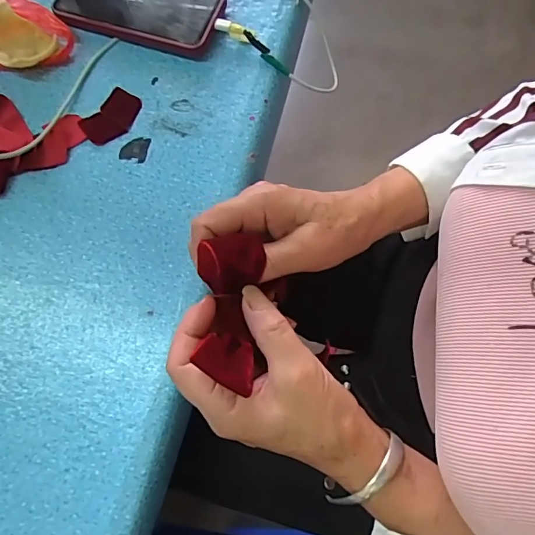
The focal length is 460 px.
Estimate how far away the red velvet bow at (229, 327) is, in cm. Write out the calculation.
Opposite edges: (234, 233), (234, 393)
Physical size ≈ 9.4 cm
Apparent size = 393 − 233 = 160 px
Depth = focal length × physical size / apparent size = 460 × 9.4 / 160 = 27.0 cm
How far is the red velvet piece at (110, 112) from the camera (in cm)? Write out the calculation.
Opposite edges: (88, 139), (135, 96)
Physical size ≈ 6.0 cm
Apparent size = √((135 − 88)² + (139 − 96)²) = 64 px
Depth = focal length × physical size / apparent size = 460 × 6.0 / 64 = 43.1 cm
